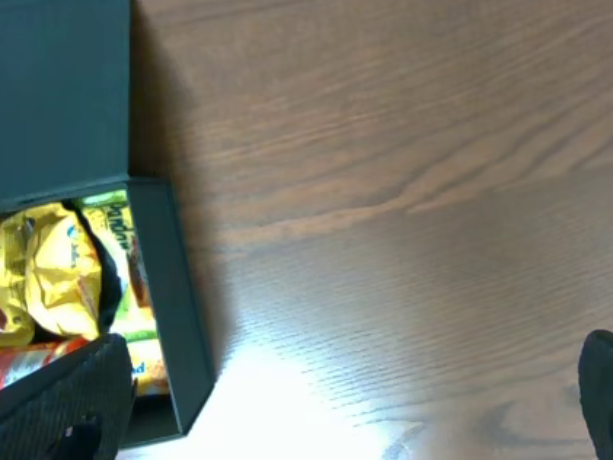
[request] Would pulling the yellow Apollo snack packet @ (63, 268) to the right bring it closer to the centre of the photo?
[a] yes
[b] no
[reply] [a] yes
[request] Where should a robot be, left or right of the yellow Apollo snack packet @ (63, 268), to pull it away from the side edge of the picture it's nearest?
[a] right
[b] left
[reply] [a] right
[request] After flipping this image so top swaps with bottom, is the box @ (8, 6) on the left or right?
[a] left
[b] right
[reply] [a] left
